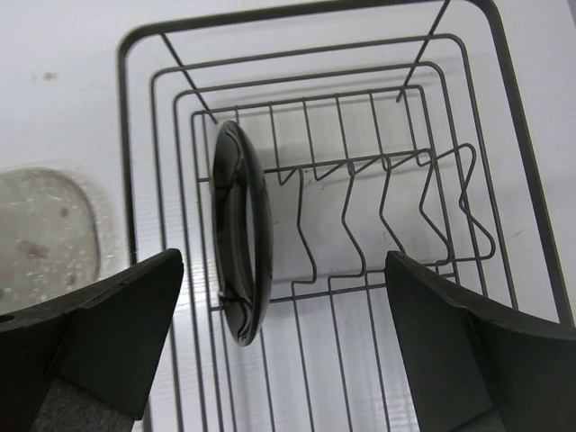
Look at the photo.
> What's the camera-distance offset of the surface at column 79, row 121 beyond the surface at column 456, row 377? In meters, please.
~0.251 m.
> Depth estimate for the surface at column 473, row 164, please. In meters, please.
~0.328 m.
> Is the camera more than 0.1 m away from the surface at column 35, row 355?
Nope.
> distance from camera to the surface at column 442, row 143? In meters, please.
~0.330 m.
